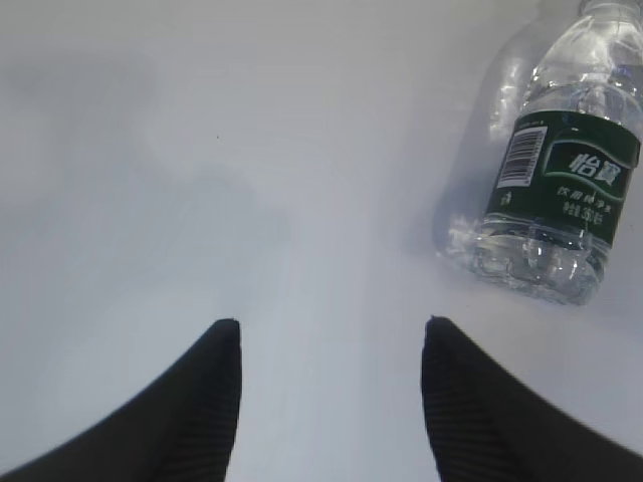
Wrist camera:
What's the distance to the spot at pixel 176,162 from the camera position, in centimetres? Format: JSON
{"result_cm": 31.0}

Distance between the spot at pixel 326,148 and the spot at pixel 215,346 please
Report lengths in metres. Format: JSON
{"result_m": 0.216}

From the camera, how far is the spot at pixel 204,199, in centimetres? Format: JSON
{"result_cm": 30.5}

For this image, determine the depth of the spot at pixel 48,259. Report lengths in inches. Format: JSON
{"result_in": 12.2}

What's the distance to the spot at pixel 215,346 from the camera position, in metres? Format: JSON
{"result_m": 0.101}

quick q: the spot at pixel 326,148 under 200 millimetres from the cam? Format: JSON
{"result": false}

